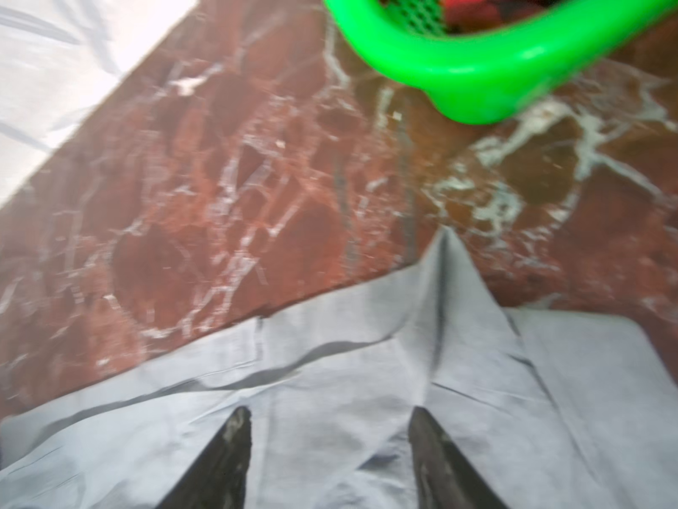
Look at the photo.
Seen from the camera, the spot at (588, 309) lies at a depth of 15.2 centimetres.
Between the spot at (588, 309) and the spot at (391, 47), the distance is 15.3 centimetres.
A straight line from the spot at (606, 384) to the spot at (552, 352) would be 2.2 centimetres long.
